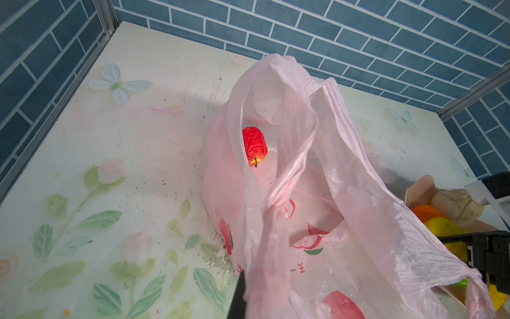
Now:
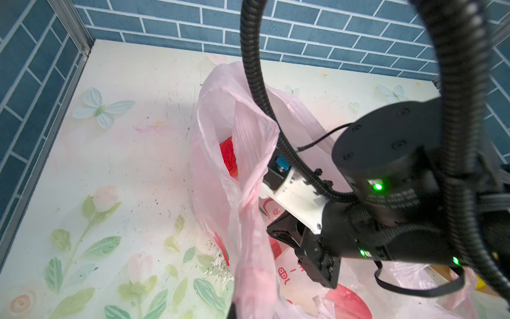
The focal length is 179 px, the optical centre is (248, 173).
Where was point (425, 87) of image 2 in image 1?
[431, 117]
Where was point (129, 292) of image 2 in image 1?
[123, 272]
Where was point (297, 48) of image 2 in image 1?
[314, 61]
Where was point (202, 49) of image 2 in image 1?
[223, 48]
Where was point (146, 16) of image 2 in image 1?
[175, 7]
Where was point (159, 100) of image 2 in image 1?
[177, 86]
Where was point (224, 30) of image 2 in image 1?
[248, 33]
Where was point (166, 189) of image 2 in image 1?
[175, 172]
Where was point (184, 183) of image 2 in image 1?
[194, 168]
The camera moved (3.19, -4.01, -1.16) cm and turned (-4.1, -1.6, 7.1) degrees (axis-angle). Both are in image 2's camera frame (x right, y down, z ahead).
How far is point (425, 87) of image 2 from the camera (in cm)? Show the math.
In image 1: (431, 117)
Lens distortion: small, but non-square pixels can throw off triangulation
Depth by eye ≈ 65.7 cm
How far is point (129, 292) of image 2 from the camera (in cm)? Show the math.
In image 1: (123, 272)
Lens distortion: small, but non-square pixels can throw off triangulation
Depth by eye ≈ 28.0 cm
